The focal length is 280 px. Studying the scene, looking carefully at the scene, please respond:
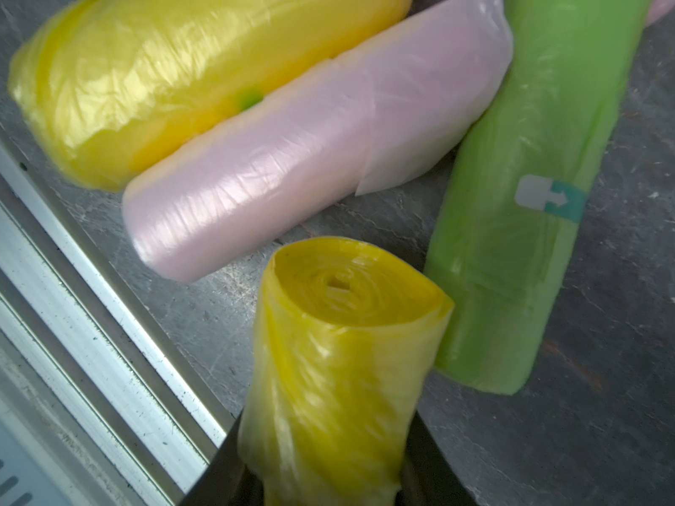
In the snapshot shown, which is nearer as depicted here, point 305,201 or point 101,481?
point 305,201

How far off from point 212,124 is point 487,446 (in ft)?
0.65

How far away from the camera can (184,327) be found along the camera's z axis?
144 mm

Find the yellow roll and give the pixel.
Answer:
(343,351)

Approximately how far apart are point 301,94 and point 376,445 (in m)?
0.10

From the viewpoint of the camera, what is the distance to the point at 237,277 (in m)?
0.14

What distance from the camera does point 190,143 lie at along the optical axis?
0.316 ft

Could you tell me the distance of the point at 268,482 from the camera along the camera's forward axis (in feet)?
0.19

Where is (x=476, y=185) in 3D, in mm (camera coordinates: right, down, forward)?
(51, -24, 108)

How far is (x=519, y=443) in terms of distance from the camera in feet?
0.53

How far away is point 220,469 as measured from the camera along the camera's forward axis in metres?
0.06

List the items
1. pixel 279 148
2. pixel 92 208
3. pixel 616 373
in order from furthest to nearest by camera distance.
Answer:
1. pixel 616 373
2. pixel 92 208
3. pixel 279 148

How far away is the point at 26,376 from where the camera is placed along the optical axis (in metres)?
0.14

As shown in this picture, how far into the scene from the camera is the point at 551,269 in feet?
0.34

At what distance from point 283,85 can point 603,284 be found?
0.595ft

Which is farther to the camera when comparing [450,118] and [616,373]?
[616,373]

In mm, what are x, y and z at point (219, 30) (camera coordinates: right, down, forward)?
(-38, -66, 87)

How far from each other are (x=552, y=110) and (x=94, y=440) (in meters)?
0.25
